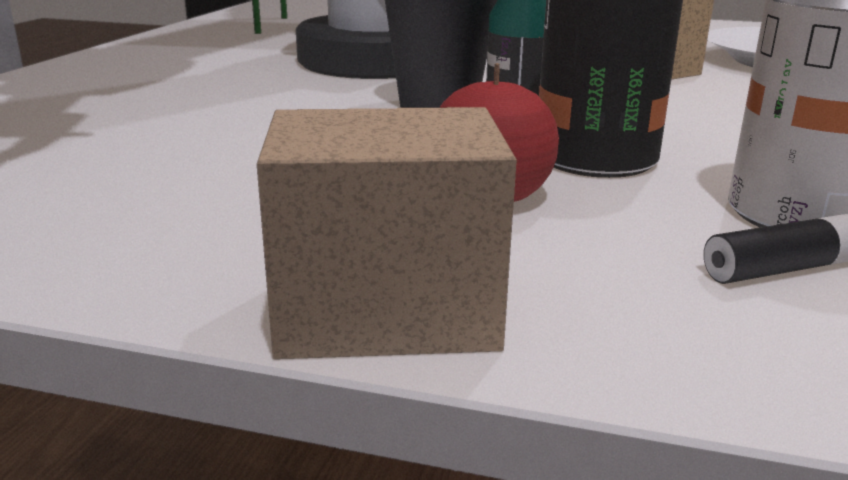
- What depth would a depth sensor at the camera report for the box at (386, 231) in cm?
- Roughly 25.1 centimetres.
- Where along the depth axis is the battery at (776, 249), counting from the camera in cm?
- Roughly 31.8 centimetres.
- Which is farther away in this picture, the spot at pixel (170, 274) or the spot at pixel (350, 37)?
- The spot at pixel (350, 37).
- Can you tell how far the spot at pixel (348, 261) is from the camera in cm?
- Roughly 25.4 centimetres.
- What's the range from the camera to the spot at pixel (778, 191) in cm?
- Roughly 36.1 centimetres.
